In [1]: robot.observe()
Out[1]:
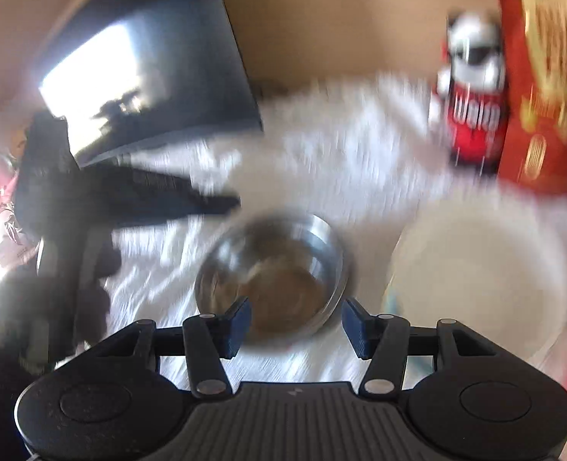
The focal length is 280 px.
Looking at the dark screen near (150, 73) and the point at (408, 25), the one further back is the dark screen near (150, 73).
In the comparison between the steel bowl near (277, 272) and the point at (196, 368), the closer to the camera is the point at (196, 368).
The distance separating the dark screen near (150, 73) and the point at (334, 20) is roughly 348 millimetres.
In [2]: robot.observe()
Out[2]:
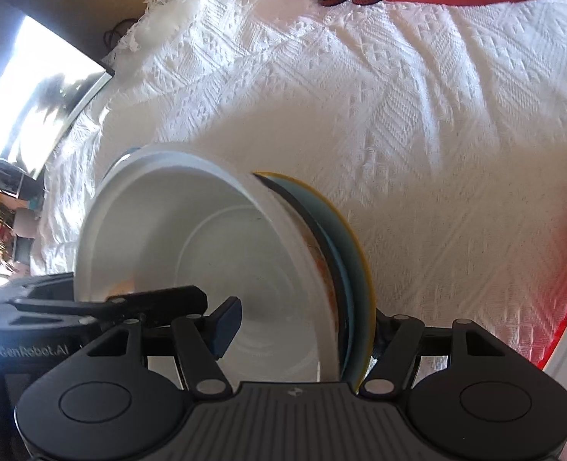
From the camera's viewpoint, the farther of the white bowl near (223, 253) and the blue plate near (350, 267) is the white bowl.
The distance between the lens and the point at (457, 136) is 161 millimetres.
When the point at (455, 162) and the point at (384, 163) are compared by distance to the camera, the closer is the point at (455, 162).
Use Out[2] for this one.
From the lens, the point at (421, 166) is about 173 millimetres away.
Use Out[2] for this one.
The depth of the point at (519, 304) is 123 millimetres.
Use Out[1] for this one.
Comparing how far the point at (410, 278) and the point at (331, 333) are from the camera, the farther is the point at (331, 333).
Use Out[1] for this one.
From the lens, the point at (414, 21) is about 321 millimetres away.
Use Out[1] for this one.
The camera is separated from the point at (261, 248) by 370 millimetres.
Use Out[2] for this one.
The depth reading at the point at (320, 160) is 215 millimetres.
